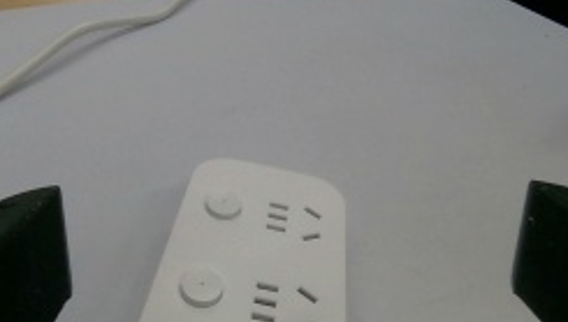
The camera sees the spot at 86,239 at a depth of 210 mm.
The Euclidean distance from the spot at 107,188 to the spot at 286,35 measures 220 mm.
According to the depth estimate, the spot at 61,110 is 274 mm from the camera.
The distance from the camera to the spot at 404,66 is 404 mm.
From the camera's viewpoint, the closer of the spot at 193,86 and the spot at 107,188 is the spot at 107,188.
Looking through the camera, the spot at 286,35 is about 404 mm away.
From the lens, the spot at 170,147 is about 270 mm away.
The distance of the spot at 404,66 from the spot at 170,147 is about 215 mm.
